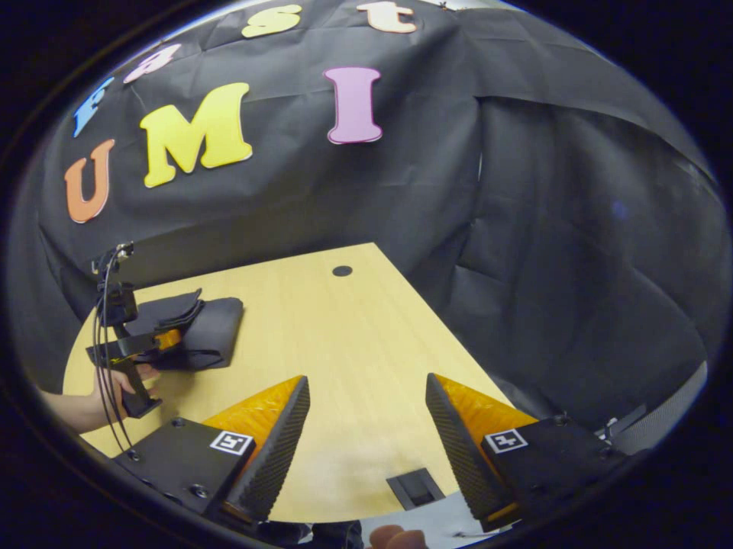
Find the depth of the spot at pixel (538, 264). 680 mm
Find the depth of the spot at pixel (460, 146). 672 mm
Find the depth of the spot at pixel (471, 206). 813 mm
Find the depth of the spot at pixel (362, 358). 381 mm
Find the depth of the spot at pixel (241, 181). 547 mm
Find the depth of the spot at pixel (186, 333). 372 mm
